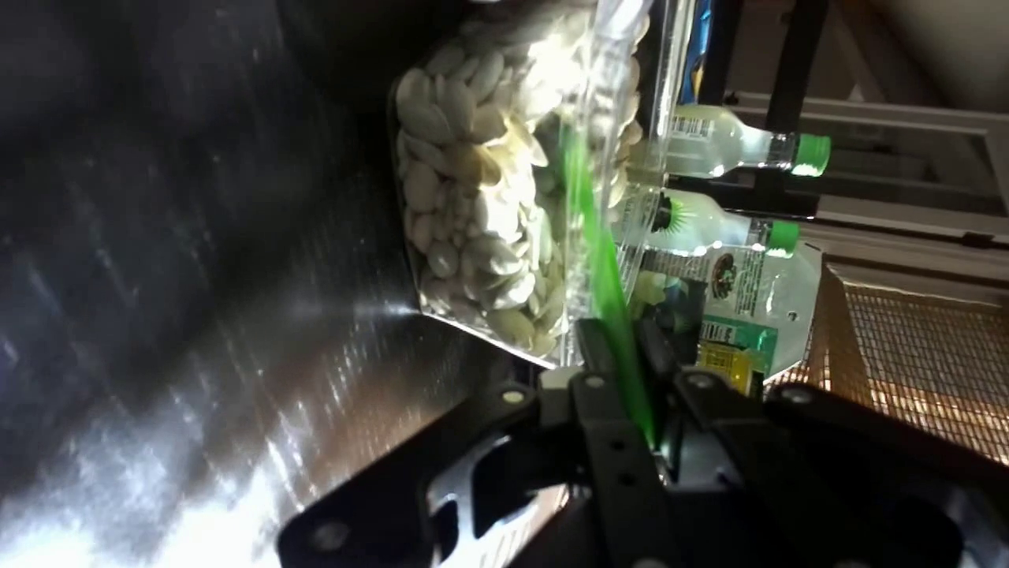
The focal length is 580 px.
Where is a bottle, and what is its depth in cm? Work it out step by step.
Location: (695, 227)
Opposite edges: (701, 255), (712, 199)
Apparent size = sqrt((712 - 701)**2 + (255 - 199)**2) = 57 px
Physical size ~ 4.2 cm
Distance from the camera = focal length * physical size / apparent size = 580 * 4.2 / 57 = 42.7 cm
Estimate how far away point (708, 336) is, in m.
0.525
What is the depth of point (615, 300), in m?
0.164
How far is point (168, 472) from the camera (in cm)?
11.6
